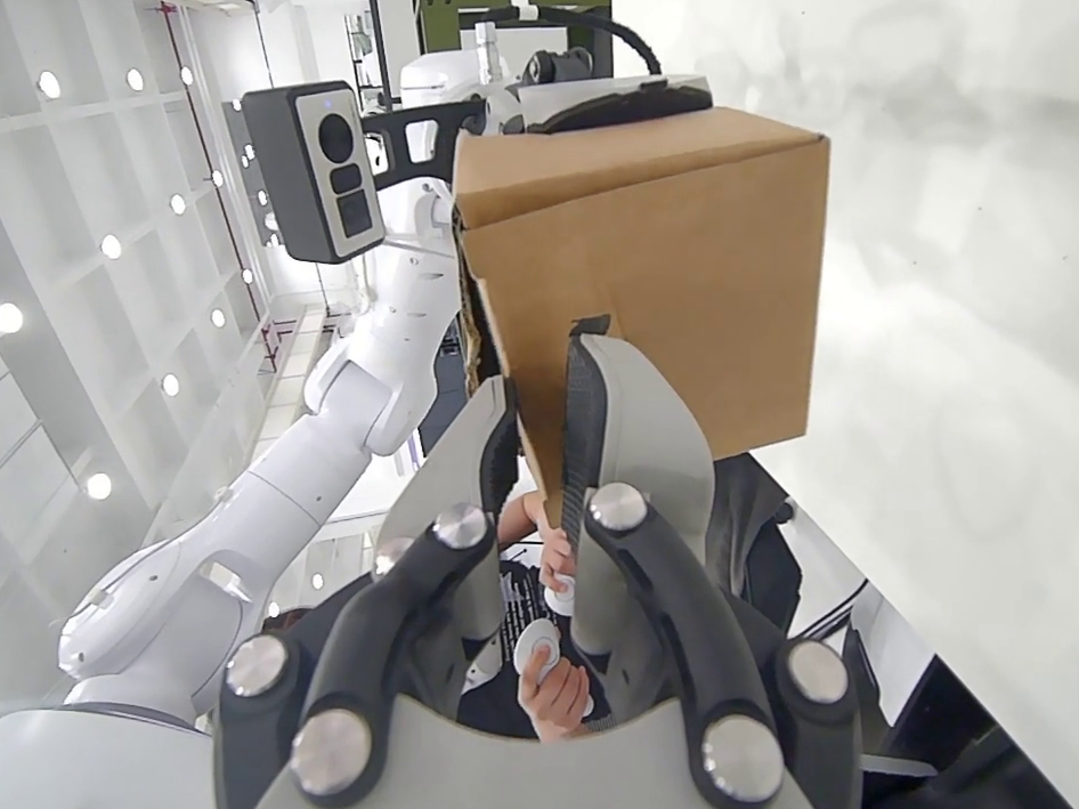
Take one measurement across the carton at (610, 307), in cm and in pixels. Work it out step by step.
Actual size ≈ 8.7 cm
Endpoints: (489, 322), (819, 282)
Apparent size = √((819 - 489)² + (322 - 282)²) = 332 px
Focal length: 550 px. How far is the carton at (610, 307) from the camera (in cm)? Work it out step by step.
Depth = focal length × actual size / apparent size = 550 × 8.7 / 332 = 14.4 cm
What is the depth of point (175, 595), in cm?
42.2
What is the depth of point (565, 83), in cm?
18.5
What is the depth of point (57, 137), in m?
4.401
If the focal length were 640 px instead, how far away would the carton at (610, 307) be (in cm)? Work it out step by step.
Depth = focal length × actual size / apparent size = 640 × 8.7 / 332 = 16.8 cm
